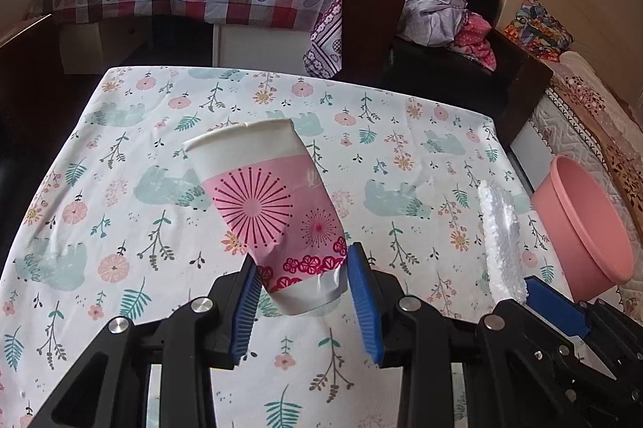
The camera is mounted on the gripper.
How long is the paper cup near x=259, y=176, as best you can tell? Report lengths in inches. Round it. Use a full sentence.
Judging from the image, the paper cup near x=259, y=176 is about 3 inches long.
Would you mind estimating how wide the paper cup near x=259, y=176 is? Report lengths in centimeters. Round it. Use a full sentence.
A gripper closing on the paper cup near x=259, y=176 needs an opening of about 4 centimeters.
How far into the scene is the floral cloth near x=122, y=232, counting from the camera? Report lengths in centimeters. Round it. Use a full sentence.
From where the picture was taken, the floral cloth near x=122, y=232 is about 17 centimeters away.
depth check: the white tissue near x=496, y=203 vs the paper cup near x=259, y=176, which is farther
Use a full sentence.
Between the white tissue near x=496, y=203 and the paper cup near x=259, y=176, the one lying at greater depth is the white tissue.
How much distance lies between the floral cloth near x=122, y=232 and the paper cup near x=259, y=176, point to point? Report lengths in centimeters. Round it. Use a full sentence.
distance from the floral cloth near x=122, y=232 to the paper cup near x=259, y=176 is roughly 13 centimeters
